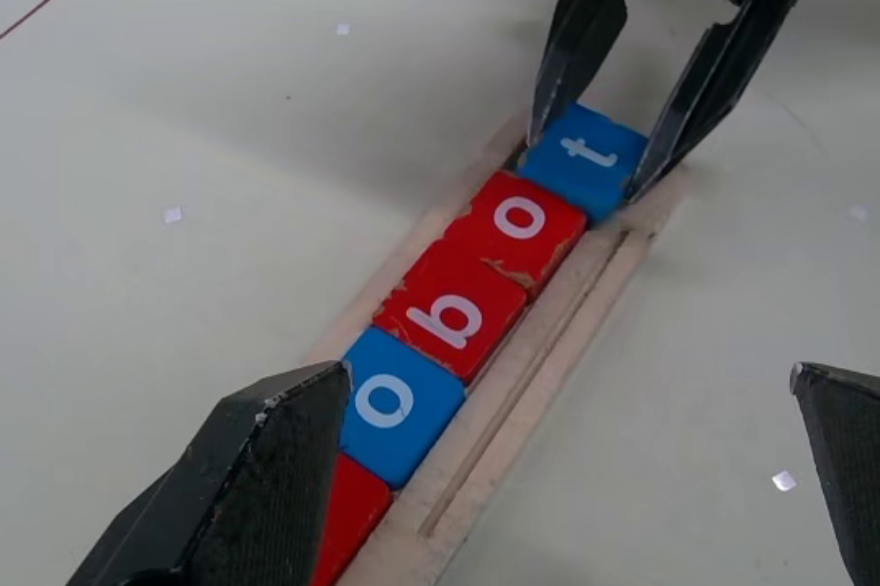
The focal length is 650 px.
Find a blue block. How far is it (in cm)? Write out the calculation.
Position in the image: (403, 401)
Endpoints: (350, 456), (420, 355)
Apparent size = √((420 - 350)² + (456 - 355)²) = 123 px
Physical size ≈ 3.0 cm
Distance = focal length × physical size / apparent size = 650 × 3.0 / 123 = 15.9 cm
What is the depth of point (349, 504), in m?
0.150
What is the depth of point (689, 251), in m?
0.192
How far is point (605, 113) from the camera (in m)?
0.214
